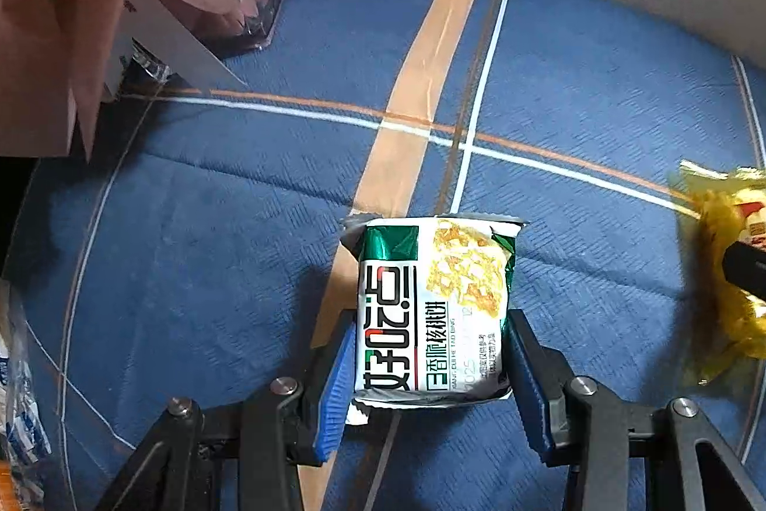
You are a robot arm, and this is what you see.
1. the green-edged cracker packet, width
0.040 m
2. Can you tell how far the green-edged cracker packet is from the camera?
0.096 m
